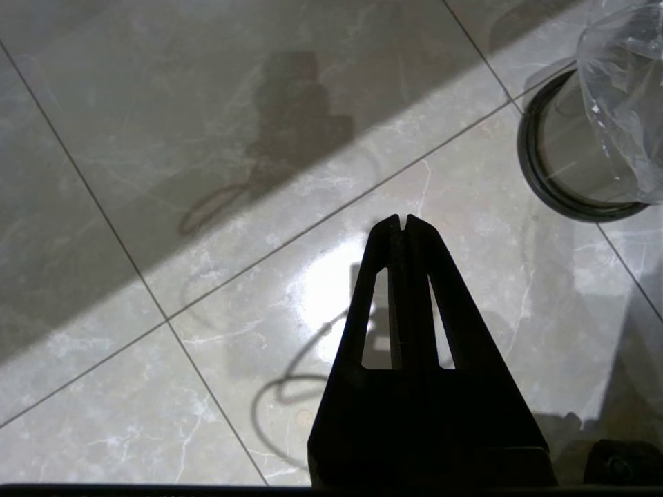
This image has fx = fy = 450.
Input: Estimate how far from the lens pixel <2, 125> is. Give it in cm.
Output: 72.8
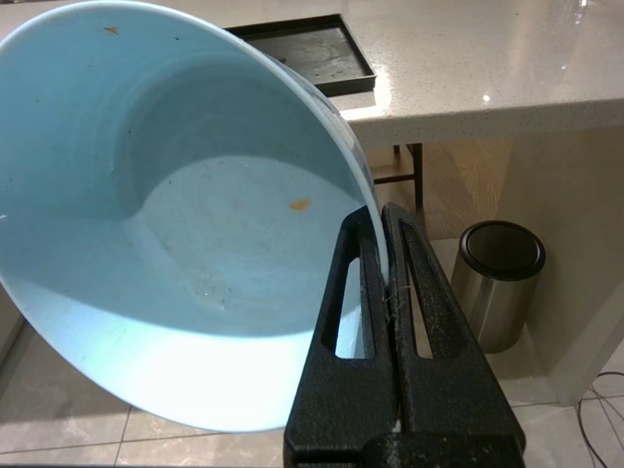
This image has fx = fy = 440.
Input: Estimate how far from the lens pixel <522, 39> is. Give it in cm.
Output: 63.7
